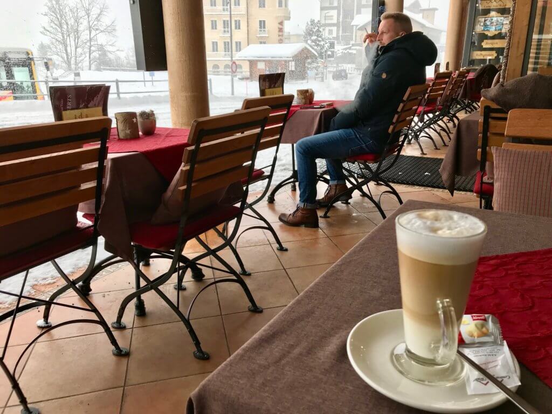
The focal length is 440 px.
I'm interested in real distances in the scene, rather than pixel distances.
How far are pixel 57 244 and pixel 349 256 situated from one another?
1260mm

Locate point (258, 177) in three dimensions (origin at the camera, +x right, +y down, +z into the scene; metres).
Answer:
(-0.10, -0.17, 2.55)

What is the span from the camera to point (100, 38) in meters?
3.00

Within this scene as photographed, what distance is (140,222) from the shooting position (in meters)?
1.84

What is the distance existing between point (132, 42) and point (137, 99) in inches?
98.6

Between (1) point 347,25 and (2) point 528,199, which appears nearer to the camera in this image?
(2) point 528,199

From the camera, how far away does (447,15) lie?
11250mm

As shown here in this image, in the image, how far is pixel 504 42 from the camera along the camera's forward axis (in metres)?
11.4

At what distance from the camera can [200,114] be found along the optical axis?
11.4ft

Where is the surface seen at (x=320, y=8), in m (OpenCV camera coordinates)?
(0.70, -3.14, 6.95)

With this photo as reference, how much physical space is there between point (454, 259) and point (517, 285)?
291 mm

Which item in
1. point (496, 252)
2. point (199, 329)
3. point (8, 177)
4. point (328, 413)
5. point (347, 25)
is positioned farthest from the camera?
point (347, 25)

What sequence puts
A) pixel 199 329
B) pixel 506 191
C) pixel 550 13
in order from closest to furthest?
pixel 506 191
pixel 199 329
pixel 550 13

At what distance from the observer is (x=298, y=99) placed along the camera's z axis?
11.3 feet

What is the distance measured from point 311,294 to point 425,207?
0.47 metres

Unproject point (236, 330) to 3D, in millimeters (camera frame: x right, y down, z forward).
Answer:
(-175, 546, 1937)

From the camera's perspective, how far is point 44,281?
244 cm

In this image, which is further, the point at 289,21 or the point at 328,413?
the point at 289,21

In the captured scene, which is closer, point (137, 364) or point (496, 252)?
point (496, 252)

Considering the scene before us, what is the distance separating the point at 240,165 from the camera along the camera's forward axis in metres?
1.90

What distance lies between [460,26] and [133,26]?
10.3 meters

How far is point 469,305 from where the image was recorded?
584mm

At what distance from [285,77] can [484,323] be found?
3219mm
